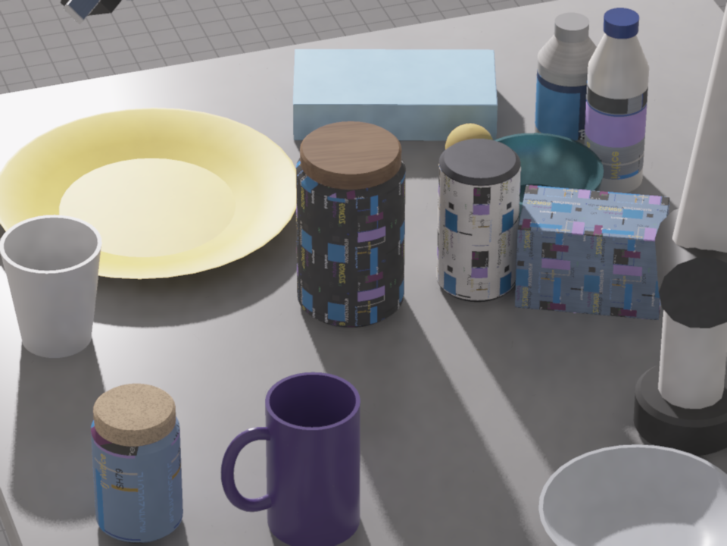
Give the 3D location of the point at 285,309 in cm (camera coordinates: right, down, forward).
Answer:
(-6.4, 3.0, 265.7)

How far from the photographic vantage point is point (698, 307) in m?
2.425

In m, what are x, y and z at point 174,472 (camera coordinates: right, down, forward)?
(-0.139, 0.147, 2.390)

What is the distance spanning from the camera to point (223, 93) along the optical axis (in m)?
2.928

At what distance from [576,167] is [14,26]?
67.77 inches

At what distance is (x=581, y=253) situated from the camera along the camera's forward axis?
2619 mm

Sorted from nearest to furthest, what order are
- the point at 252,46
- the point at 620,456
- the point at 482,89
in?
the point at 620,456
the point at 482,89
the point at 252,46

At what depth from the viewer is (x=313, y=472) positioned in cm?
236.7

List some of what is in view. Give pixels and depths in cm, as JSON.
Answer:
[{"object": "can", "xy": [478, 219], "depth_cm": 261.4}]

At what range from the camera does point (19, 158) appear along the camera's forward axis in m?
2.804

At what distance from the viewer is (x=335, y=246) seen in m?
2.585

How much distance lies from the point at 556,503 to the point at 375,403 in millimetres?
200

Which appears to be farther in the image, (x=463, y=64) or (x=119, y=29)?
(x=119, y=29)

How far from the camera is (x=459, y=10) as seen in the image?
4.407 meters

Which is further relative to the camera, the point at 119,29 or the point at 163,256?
the point at 119,29

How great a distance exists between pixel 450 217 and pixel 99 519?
1.341 feet

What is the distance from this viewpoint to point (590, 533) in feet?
7.937

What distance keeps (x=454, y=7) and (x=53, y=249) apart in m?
1.866
